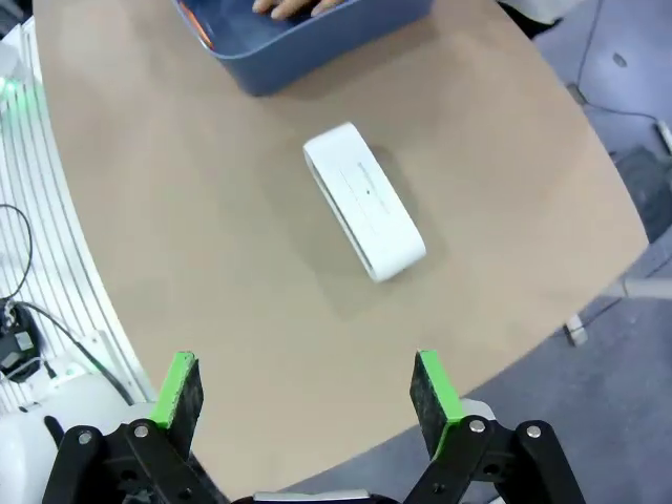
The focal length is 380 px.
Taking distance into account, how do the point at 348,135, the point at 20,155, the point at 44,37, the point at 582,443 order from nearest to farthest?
the point at 348,135 → the point at 44,37 → the point at 20,155 → the point at 582,443

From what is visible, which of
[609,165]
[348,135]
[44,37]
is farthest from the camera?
[44,37]

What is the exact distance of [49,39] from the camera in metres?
0.420

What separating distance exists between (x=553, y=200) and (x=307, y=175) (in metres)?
0.270

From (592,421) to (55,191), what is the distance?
1.789m

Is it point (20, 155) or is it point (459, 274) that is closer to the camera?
point (459, 274)

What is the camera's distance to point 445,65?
382 millimetres

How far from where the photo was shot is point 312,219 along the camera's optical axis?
0.381m

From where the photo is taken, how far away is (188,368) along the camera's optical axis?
0.121 meters

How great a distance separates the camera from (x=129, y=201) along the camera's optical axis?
393mm

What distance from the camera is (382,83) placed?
1.259 ft

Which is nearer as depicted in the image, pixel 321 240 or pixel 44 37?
pixel 321 240

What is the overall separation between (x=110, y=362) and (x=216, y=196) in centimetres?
35.7

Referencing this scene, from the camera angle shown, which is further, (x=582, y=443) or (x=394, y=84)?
(x=582, y=443)

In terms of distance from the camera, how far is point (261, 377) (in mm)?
376

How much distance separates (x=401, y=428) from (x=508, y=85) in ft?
1.311

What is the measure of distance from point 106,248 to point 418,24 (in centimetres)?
45.3

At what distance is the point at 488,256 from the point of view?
1.213 feet

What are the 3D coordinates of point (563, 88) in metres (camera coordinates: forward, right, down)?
(0.373, 0.276, -0.208)

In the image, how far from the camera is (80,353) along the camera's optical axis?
20.59 inches

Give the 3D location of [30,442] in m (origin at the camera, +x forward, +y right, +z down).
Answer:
(0.309, -0.368, 0.220)

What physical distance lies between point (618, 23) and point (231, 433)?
84.14 inches

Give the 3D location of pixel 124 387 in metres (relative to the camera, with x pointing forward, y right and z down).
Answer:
(0.518, -0.340, 0.205)
